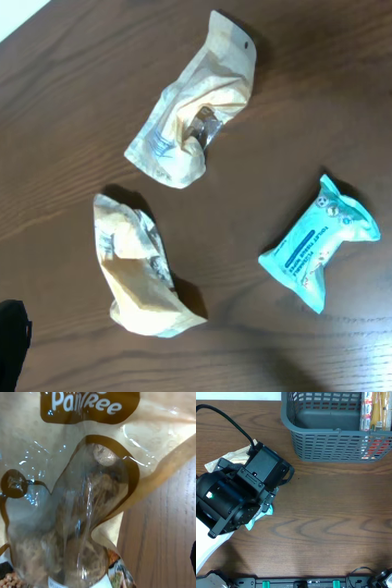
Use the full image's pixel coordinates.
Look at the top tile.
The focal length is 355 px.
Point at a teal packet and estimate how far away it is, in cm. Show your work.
Pixel: (319, 244)
Endpoints: (287, 287), (356, 199)
Span in the image = √((356 − 287)² + (287 − 199)²) = 112 px
True span ≈ 11.4 cm
Distance = focal length × true span ÷ span in the image = 355 × 11.4 ÷ 112 = 36.1 cm
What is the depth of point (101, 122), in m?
0.54
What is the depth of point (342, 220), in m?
0.34
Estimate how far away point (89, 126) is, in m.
0.55
